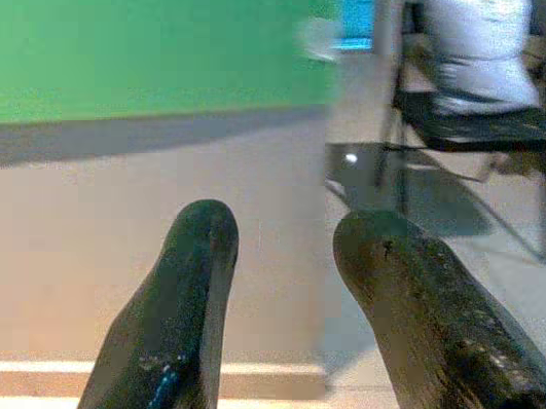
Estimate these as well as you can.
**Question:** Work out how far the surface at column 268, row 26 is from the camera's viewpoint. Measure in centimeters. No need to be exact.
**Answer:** Close to 43 centimeters.

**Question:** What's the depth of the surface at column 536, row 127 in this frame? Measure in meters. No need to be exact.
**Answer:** 0.99 meters or so.

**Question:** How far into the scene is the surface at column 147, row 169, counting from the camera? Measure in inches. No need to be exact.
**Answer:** The depth is 22 inches.

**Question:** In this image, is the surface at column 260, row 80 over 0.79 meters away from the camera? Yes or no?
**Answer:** no

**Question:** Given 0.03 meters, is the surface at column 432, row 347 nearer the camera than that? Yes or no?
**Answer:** no

